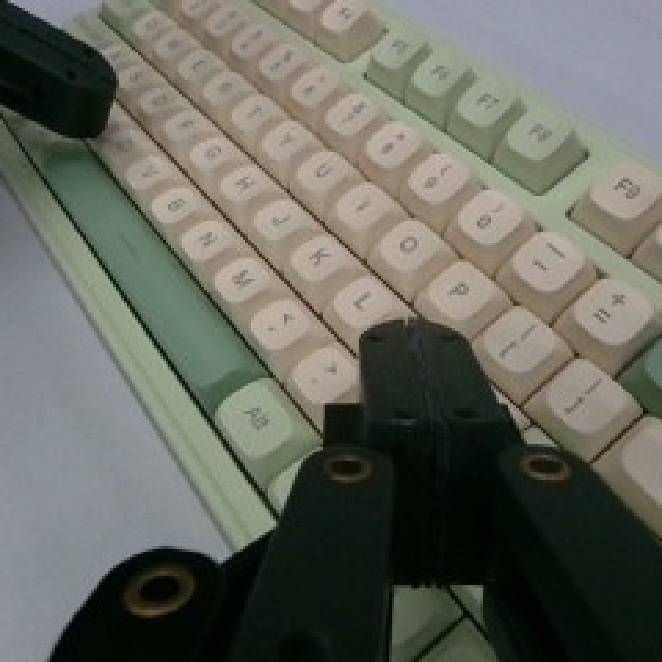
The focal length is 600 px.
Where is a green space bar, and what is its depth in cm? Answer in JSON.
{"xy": [216, 365], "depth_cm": 14.8}
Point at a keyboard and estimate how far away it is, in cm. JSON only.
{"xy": [329, 186], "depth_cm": 16.9}
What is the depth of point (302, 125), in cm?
18.3
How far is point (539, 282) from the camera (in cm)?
13.9
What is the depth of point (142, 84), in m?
0.211
